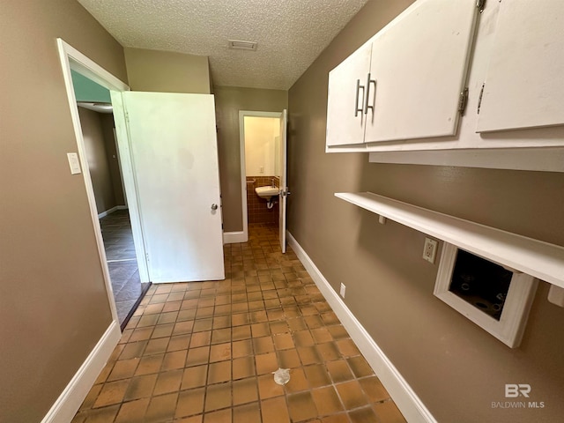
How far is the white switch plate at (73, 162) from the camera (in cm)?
133.9
